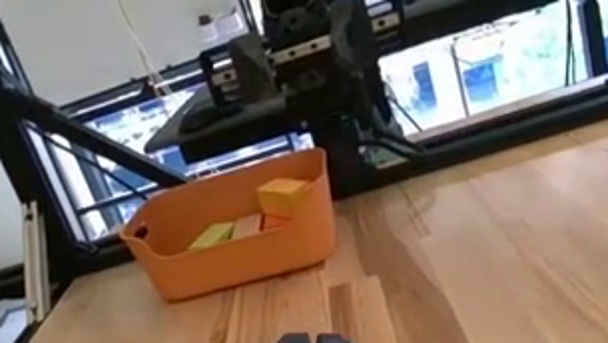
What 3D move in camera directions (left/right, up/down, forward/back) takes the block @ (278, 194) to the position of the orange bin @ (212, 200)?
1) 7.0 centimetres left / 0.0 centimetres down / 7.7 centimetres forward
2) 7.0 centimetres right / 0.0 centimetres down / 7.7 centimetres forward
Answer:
1
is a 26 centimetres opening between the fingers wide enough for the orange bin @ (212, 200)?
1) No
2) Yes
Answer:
2
